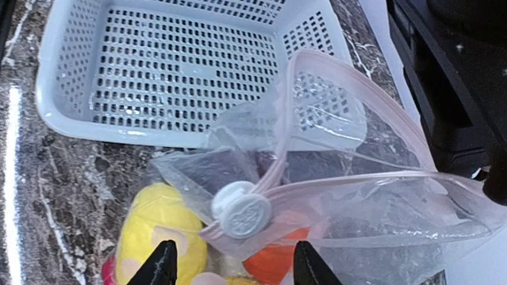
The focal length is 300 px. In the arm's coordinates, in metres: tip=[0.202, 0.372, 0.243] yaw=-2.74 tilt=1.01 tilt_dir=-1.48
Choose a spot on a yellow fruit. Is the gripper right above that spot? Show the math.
Yellow fruit: pixel (158, 218)
Spot straight below the gripper: (139, 248)
Error right in the picture ≈ -0.006 m, after correcting for the viewing angle (in raw pixels, the point is right of the landing spot)
Error up in the picture ≈ 0.022 m
Picture right, in the arm's axes = (cos(yaw), sin(yaw)) = (cos(-2.74), sin(-2.74)) = (-0.920, -0.391)
Picture up, in the arm's axes = (-sin(yaw), cos(yaw)) = (0.391, -0.920)
Move = error right × picture right + error up × picture up = -0.006 × (-0.920, -0.391) + 0.022 × (0.391, -0.920) = (0.014, -0.018) m
New position = tip + move = (0.202, 0.372) + (0.014, -0.018) = (0.216, 0.354) m
Length of the move = √(0.014² + (-0.018)²) = 0.023 m
Lined up (within 0.02 m)? 0.023 ≥ 0.02, so no
